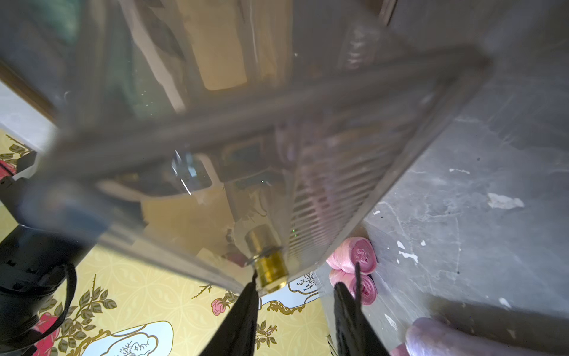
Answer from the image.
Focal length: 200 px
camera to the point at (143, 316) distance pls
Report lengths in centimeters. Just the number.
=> 63.6
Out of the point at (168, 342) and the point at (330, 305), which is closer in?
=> point at (330, 305)
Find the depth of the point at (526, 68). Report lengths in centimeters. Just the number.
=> 8.6
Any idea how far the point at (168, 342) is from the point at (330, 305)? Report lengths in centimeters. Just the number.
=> 52.8
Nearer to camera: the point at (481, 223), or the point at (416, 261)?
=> point at (481, 223)
